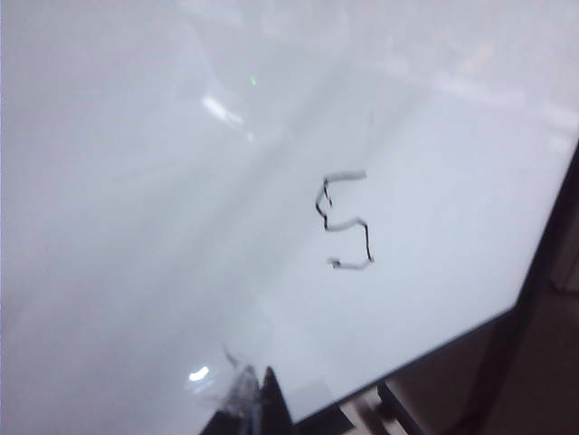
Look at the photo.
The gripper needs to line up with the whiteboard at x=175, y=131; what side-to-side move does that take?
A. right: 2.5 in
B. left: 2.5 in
B.
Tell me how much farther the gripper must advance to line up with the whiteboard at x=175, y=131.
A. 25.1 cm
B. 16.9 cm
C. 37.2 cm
B.
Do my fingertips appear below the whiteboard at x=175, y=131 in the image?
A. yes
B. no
A.
